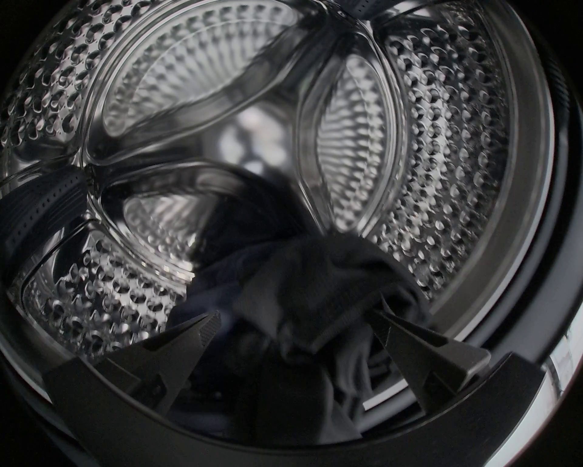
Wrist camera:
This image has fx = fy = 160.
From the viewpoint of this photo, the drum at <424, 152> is 18.7 cm away.
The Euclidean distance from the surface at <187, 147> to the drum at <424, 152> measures 32.9 cm.
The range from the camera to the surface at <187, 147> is 13.6 cm.
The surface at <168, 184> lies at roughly 15.5 cm from the camera.
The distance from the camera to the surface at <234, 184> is 17.2 cm.
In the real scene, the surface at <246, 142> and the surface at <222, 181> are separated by 5.2 cm, point to point.
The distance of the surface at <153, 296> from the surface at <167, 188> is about 15.5 cm.
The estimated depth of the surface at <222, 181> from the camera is 16.7 cm.
